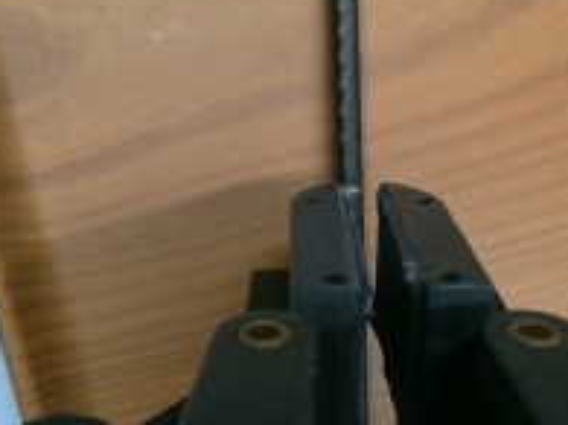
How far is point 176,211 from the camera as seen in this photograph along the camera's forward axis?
0.359 ft

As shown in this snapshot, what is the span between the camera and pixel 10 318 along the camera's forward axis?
0.312ft

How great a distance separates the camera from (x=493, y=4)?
0.130m

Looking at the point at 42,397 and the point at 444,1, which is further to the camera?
the point at 444,1

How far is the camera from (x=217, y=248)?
110 millimetres

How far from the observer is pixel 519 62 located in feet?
0.426

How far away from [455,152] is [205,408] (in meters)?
0.081

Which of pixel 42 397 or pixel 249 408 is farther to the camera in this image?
pixel 42 397

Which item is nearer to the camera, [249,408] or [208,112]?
[249,408]

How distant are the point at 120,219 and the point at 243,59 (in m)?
0.036

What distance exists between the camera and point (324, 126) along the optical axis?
11.8 centimetres

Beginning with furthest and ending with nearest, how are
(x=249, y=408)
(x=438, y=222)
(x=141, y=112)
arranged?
1. (x=141, y=112)
2. (x=438, y=222)
3. (x=249, y=408)

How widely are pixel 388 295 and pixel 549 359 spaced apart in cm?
2.5

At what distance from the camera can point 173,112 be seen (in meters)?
0.111

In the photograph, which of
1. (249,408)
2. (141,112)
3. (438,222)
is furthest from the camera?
(141,112)

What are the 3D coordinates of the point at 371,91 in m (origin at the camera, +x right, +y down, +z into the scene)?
(0.017, -0.023, 0.121)

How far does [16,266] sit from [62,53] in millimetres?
36

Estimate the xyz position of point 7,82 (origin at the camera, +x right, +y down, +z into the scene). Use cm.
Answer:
(-4.4, -2.1, 10.5)

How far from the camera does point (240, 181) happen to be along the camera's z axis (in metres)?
0.113

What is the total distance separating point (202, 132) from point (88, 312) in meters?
0.036

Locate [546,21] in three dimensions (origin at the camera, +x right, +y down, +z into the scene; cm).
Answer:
(5.6, -4.1, 13.3)

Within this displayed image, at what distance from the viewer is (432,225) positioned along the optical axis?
0.288ft

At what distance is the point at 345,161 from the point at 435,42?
0.105ft
